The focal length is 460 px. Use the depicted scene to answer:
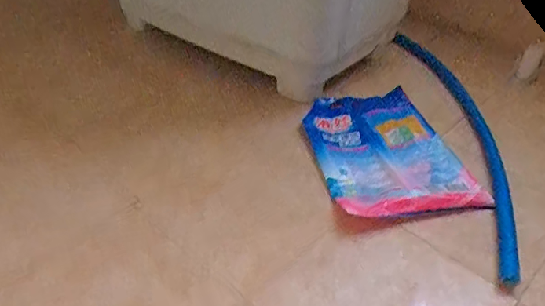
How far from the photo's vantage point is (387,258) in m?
0.773

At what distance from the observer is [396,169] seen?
0.947m

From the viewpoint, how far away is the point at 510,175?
0.980m

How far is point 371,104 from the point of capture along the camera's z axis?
3.797 feet

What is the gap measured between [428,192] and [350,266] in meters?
0.234

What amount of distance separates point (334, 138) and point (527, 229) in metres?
0.416

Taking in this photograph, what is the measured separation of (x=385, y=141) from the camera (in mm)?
1038

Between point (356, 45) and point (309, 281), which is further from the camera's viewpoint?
point (356, 45)

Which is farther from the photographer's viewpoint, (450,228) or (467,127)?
(467,127)

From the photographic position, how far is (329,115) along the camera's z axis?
1.090 metres

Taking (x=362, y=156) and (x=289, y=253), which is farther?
(x=362, y=156)

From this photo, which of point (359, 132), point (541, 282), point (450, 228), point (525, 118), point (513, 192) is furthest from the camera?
point (525, 118)

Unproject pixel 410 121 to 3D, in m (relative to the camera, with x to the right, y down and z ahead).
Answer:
(0.323, -0.075, 1.077)

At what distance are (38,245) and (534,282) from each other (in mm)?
955

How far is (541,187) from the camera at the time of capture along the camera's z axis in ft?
3.159

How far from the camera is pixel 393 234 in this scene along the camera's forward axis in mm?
816

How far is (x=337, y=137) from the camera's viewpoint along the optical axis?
3.386 feet

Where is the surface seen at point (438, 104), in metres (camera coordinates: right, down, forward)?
(0.429, -0.125, 1.187)

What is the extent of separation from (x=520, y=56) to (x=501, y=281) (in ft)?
2.700

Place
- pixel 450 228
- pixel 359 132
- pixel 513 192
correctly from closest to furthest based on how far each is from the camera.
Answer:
1. pixel 450 228
2. pixel 513 192
3. pixel 359 132

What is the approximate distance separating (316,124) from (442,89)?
0.412 m

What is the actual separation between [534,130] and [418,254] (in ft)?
1.913

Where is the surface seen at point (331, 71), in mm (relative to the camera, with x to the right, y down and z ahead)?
(156, -214, 1210)
